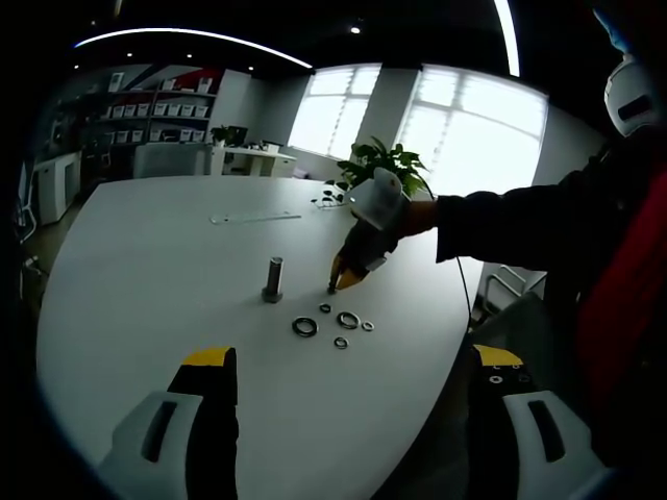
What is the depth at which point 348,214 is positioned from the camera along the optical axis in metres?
0.940

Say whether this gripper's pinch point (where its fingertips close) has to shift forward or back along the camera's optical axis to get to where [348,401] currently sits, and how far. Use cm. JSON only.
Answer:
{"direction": "forward", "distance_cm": 9.3}

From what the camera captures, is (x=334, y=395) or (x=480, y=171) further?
(x=480, y=171)

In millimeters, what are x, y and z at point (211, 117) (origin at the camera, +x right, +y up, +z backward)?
(-2860, 2912, -3309)

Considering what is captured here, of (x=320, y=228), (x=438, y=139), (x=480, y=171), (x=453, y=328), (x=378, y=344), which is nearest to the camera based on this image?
(x=378, y=344)

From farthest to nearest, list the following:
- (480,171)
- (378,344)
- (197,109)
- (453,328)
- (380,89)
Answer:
(197,109) > (380,89) > (480,171) > (453,328) > (378,344)

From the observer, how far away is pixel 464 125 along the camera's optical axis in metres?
2.092

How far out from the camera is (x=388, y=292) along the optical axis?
0.459 meters

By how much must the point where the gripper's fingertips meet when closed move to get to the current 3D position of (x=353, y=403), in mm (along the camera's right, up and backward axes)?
(4, -108, -92)

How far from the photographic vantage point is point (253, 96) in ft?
13.041

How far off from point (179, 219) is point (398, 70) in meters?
3.497

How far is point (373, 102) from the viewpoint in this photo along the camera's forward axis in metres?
2.730

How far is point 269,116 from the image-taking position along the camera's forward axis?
14.052 ft

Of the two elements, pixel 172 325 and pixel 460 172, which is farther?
pixel 460 172

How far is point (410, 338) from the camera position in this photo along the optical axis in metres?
0.341

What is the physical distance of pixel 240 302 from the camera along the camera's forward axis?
0.958ft

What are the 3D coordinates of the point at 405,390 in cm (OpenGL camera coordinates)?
(7.7, -17.5, -24.2)

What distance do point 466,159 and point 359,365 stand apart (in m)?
2.713

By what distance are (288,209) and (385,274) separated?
0.419 metres

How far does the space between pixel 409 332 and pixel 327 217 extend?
561 mm

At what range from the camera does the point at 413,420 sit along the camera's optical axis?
20.0 cm

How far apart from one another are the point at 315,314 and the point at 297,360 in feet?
0.316

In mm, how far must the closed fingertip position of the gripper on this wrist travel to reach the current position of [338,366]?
159

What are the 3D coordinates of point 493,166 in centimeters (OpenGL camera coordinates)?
(169.5, 103.4, -199.2)

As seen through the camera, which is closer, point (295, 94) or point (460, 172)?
point (460, 172)

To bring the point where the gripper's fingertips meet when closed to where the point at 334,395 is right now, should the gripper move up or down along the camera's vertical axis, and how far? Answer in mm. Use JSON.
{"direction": "down", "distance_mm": 98}

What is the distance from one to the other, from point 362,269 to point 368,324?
90mm
